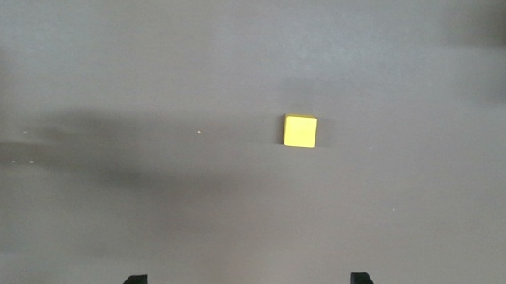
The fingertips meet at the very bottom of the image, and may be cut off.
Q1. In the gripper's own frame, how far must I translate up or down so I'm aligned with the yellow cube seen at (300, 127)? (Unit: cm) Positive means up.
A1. 5.8

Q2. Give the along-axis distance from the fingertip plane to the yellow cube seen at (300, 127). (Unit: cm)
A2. 40.9

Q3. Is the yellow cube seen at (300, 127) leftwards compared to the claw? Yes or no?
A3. No.

